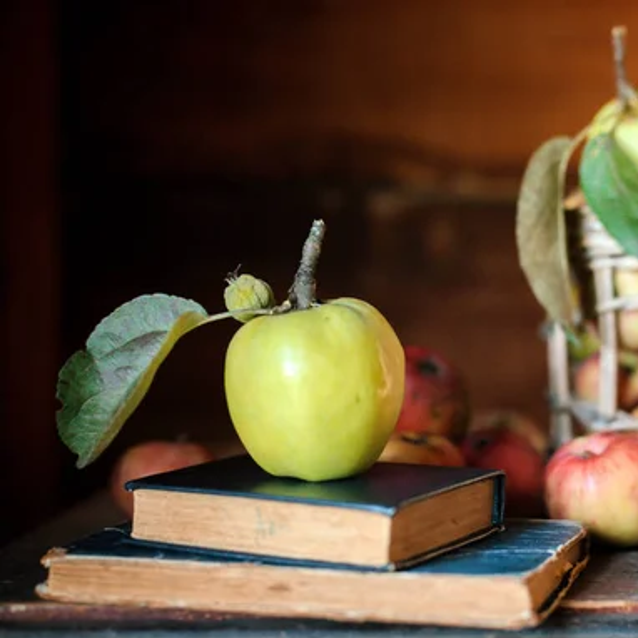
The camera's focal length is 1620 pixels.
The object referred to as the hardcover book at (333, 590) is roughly 0.210 metres long.
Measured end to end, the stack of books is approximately 0.214 metres.
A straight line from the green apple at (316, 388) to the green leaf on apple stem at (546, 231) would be 0.196 metres long.
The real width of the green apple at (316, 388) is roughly 0.078 metres.
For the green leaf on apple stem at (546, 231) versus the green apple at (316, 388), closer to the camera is the green apple.
